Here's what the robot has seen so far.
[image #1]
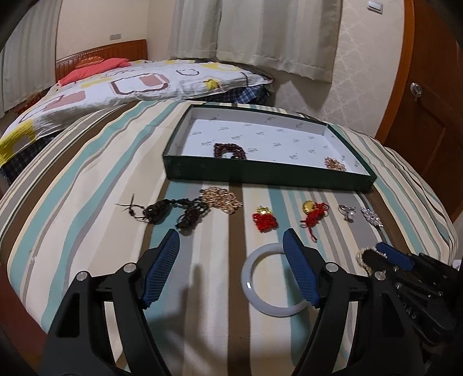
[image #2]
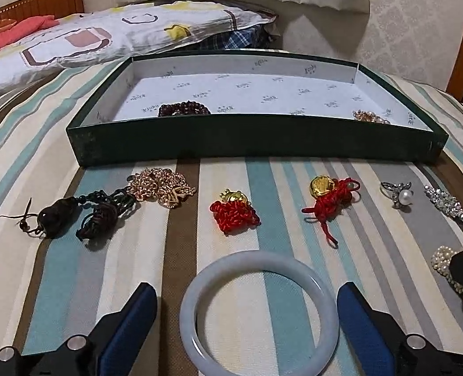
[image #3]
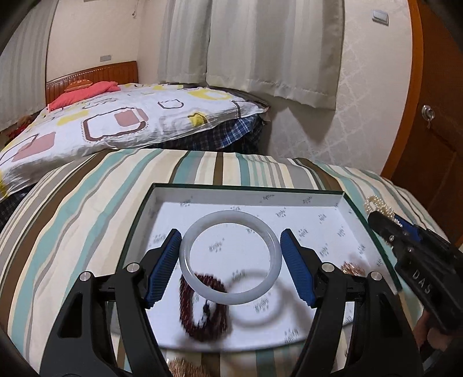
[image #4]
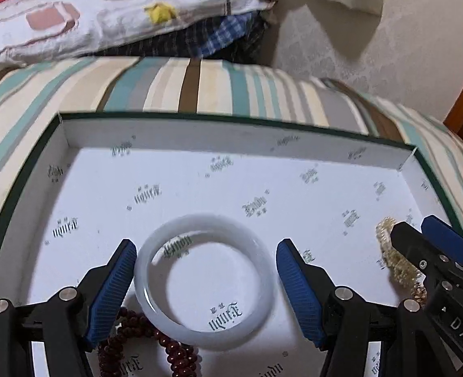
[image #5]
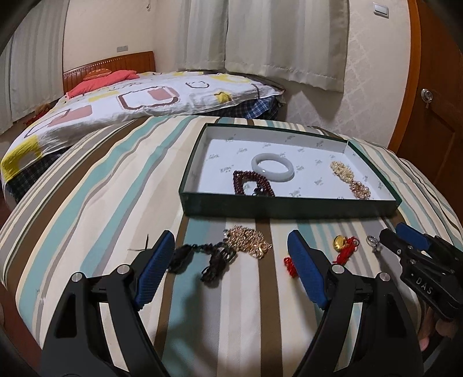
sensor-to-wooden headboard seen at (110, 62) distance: 1.517 m
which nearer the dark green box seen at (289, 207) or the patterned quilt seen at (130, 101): the dark green box
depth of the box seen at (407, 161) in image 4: 0.219 m
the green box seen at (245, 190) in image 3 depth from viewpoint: 0.265 m
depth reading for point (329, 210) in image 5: 0.190 m
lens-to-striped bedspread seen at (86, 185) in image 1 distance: 0.187 m
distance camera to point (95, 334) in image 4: 0.059 m
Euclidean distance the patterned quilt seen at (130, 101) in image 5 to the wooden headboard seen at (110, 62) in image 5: 2.055 m
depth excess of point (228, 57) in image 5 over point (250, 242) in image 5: 0.911 m
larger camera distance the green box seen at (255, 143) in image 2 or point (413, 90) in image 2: point (413, 90) in image 2
